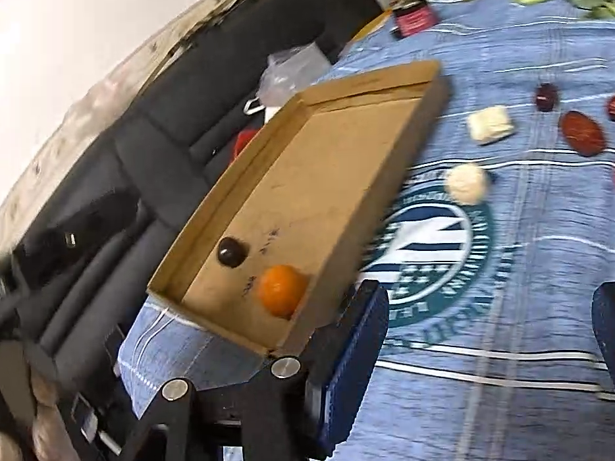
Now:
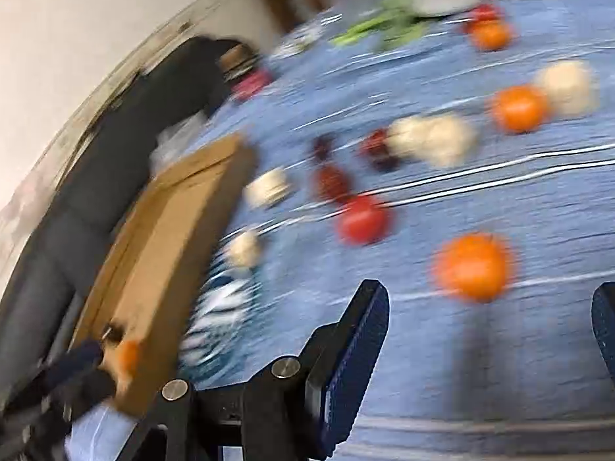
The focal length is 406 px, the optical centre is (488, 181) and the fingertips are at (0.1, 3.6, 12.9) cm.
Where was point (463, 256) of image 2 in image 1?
out of view
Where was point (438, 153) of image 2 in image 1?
out of view
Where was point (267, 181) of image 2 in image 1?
[495, 115]
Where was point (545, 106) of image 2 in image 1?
out of view
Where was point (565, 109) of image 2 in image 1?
out of view
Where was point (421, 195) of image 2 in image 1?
out of view
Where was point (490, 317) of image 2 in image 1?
out of view
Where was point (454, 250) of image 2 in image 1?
out of view
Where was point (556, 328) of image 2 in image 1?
out of view
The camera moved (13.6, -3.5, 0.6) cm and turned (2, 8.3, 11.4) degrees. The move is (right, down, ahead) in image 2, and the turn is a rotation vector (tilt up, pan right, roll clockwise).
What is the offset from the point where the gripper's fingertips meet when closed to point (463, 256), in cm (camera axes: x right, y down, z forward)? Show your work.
Same point in image 1: out of view, so can't triangulate
Depth by eye ≈ 18.7 cm
Right of the camera = (x − centre x) × depth / focal length = (463 − 488) × 18.7 / 406 = -1.2 cm
Down from the camera = (y − centre y) × depth / focal length = (256 − 181) × 18.7 / 406 = 3.5 cm
Offset = (right, down, depth) − fingertips = (-1.2, 3.5, 18.7) − (0.1, 3.6, 12.9) = (-1.3, -0.1, 5.8) cm
Between the fingers? no
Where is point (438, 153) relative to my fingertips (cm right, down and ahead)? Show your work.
Same point in image 1: out of view, so can't triangulate
Depth by eye ≈ 26.4 cm
Right of the camera = (x − centre x) × depth / focal length = (438 − 488) × 26.4 / 406 = -3.3 cm
Down from the camera = (y − centre y) × depth / focal length = (153 − 181) × 26.4 / 406 = -1.8 cm
Offset = (right, down, depth) − fingertips = (-3.3, -1.8, 26.4) − (0.1, 3.6, 12.9) = (-3.4, -5.4, 13.5) cm
Between the fingers? no
